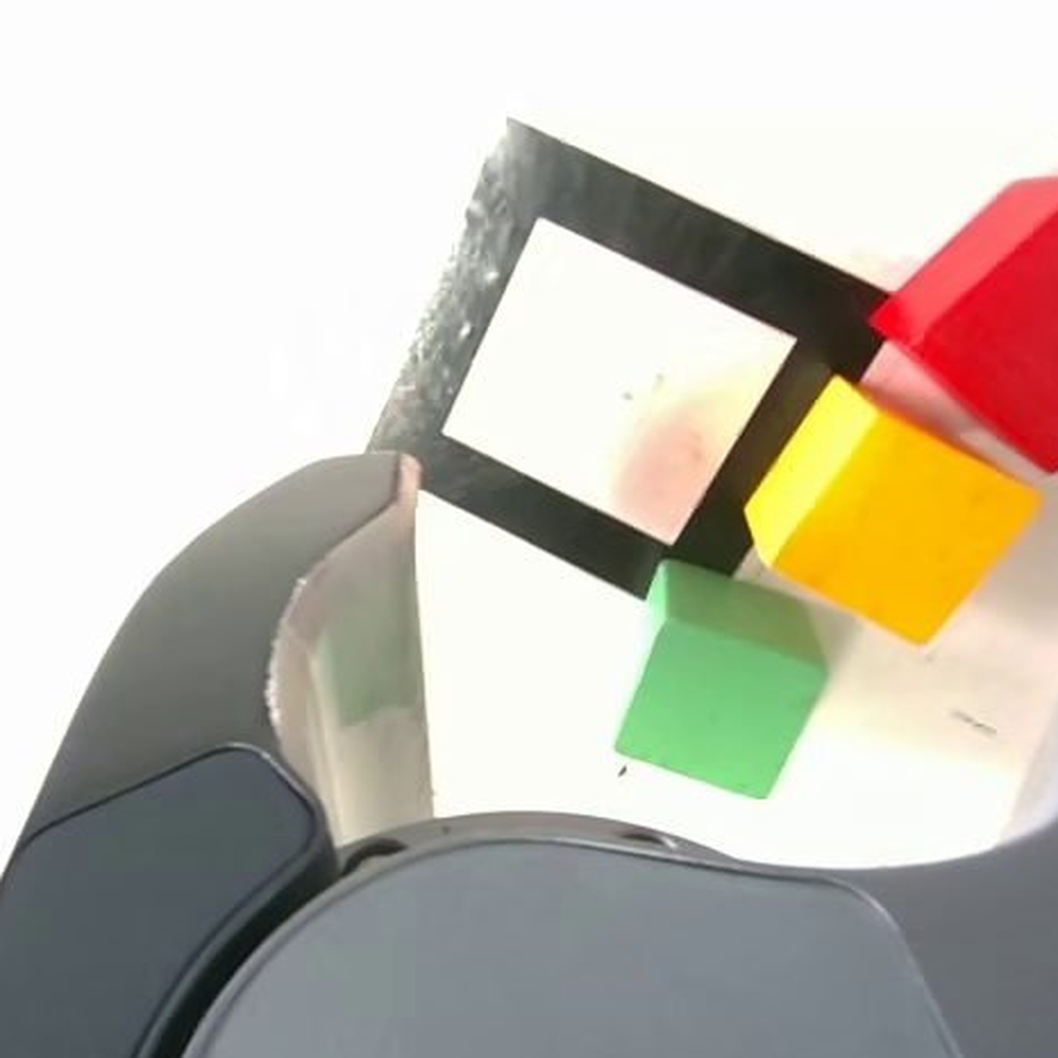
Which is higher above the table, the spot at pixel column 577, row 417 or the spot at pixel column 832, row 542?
The spot at pixel column 832, row 542
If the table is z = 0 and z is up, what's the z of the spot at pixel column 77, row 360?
0.0 centimetres
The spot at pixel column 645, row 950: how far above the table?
19.3 centimetres
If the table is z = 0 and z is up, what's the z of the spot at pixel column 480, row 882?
19.0 centimetres
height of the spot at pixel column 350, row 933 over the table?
19.5 centimetres
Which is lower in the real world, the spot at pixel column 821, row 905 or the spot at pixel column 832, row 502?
The spot at pixel column 832, row 502
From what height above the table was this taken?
23.6 centimetres
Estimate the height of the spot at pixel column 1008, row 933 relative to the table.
18.6 centimetres
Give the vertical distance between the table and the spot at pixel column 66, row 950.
19.7 centimetres
